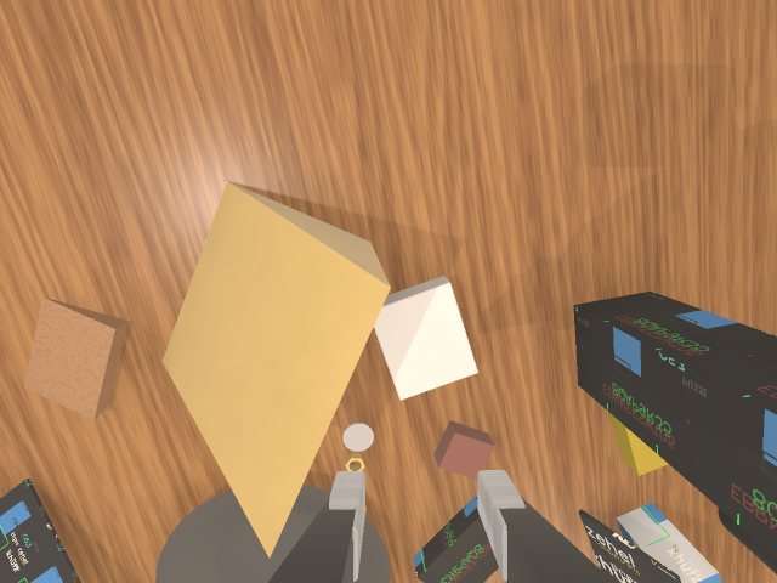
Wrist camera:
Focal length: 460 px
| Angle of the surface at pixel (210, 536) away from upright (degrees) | 64 |
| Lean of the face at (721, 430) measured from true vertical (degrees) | 0 |
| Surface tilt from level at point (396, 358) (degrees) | 0 |
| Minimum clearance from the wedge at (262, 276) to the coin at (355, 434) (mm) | 38 |
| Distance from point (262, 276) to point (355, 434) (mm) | 155 |
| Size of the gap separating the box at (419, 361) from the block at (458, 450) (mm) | 41 |
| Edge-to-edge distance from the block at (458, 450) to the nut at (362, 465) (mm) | 53 |
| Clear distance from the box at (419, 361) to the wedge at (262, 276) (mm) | 14 |
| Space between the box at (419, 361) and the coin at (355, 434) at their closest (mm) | 37 |
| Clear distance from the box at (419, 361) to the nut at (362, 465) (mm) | 59 |
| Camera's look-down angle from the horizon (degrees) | 75 |
